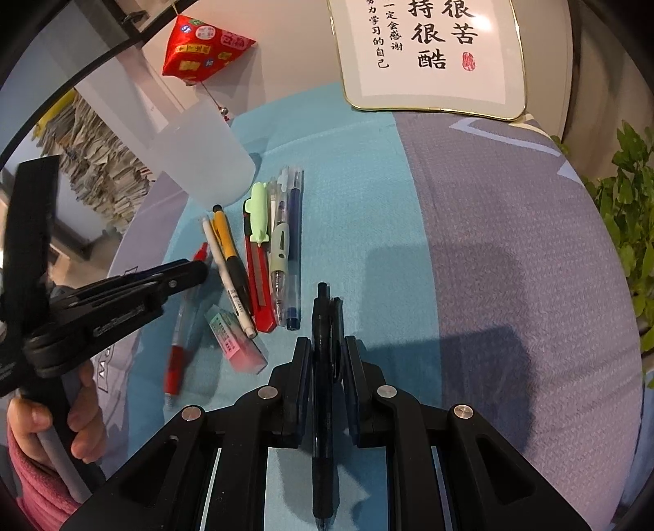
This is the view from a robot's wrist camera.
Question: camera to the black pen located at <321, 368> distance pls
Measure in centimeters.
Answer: 11 centimetres

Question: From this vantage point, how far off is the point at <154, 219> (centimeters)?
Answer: 29 centimetres

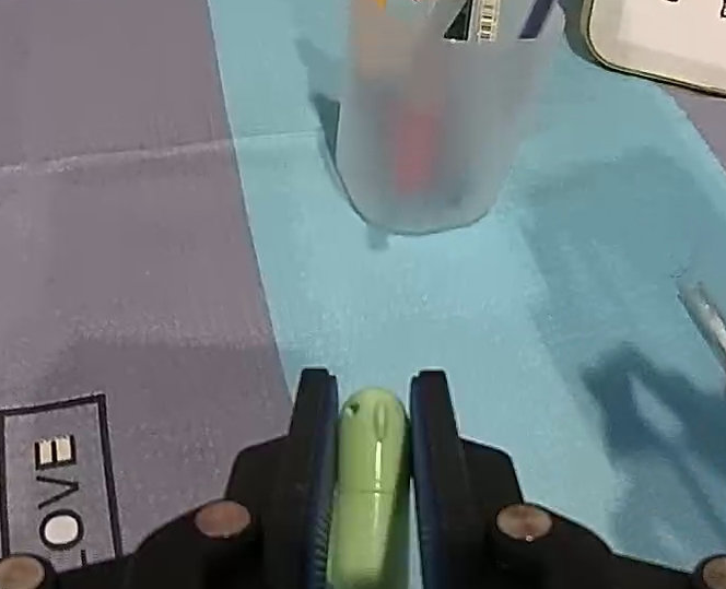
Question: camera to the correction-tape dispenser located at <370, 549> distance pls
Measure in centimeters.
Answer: 11 centimetres

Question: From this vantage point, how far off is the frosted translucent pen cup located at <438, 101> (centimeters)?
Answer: 22 centimetres

